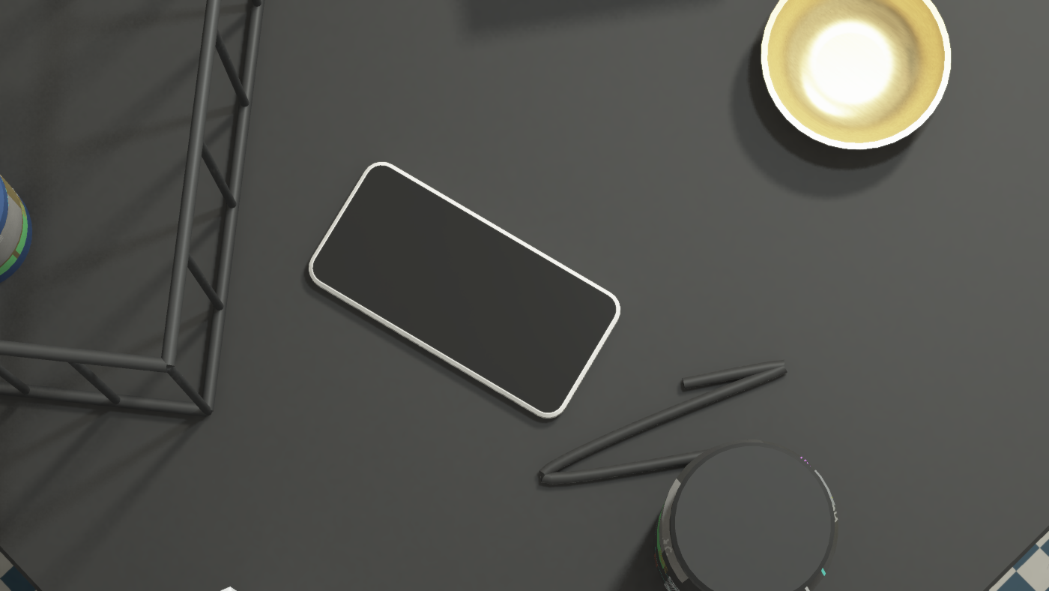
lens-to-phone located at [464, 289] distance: 5.1 feet.
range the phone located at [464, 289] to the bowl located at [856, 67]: 0.7 feet.
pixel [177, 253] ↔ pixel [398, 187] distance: 0.6 feet.
